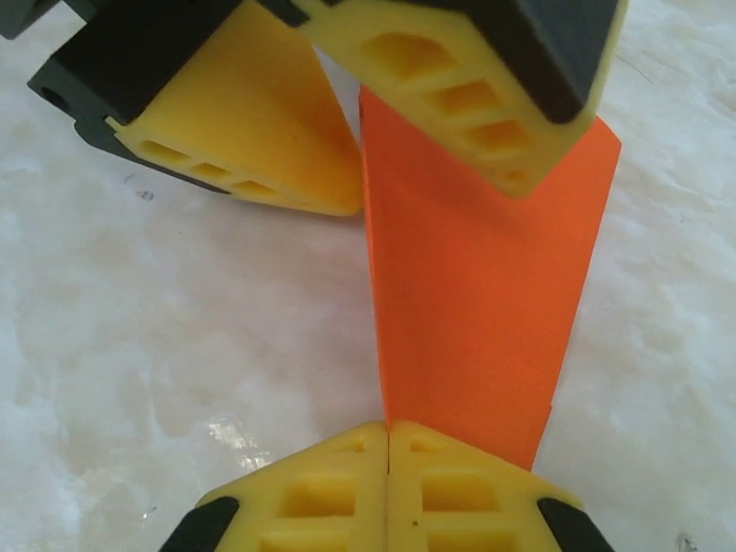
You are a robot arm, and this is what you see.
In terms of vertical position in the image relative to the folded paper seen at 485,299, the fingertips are further down.
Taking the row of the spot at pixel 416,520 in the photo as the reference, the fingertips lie above it.
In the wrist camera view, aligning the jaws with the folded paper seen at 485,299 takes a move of 0.027 m right and 0.004 m up.
